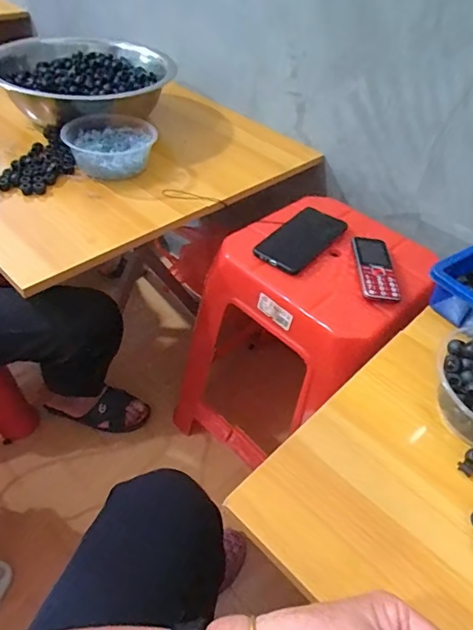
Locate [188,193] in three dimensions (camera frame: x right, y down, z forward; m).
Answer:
(-0.076, -0.192, 0.723)

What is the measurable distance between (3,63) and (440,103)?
0.74m

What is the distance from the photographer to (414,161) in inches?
29.12

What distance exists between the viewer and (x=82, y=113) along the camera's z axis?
30.13 inches

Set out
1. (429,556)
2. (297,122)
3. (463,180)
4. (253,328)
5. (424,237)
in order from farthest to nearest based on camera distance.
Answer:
(253,328) → (297,122) → (424,237) → (463,180) → (429,556)

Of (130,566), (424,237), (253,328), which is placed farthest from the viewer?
(253,328)

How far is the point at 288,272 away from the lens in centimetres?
64.4

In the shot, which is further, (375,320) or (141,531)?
(375,320)

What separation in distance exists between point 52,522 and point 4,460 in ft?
0.56

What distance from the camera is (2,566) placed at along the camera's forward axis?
0.75 meters

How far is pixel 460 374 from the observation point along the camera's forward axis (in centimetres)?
43.5

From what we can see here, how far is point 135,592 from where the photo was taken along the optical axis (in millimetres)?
399

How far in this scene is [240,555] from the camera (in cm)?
80.0

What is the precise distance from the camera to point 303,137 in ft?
2.91

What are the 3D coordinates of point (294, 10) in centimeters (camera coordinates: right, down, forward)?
(9.7, -51.1, 76.9)

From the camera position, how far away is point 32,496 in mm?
905

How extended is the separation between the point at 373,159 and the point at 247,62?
0.32 meters

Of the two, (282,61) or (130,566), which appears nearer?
(130,566)

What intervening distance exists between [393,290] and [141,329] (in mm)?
760

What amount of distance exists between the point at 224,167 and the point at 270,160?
9.6cm

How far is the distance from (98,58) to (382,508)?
3.158 ft

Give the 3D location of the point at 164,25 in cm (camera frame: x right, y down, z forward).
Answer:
(-15.0, -60.8, 96.0)

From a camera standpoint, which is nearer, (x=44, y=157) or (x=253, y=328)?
(x=44, y=157)
